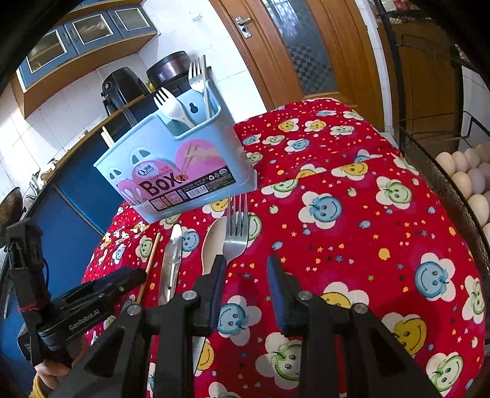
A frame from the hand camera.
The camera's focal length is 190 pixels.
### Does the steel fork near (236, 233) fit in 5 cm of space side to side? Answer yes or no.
Yes

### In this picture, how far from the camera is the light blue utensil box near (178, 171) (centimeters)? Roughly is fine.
19 cm

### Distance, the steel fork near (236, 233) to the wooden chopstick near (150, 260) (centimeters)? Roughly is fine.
12 cm

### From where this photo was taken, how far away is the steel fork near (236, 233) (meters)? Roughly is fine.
0.18 m

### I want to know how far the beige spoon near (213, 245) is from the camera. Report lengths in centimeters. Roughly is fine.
18 cm

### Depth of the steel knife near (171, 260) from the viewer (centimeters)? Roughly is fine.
19 cm

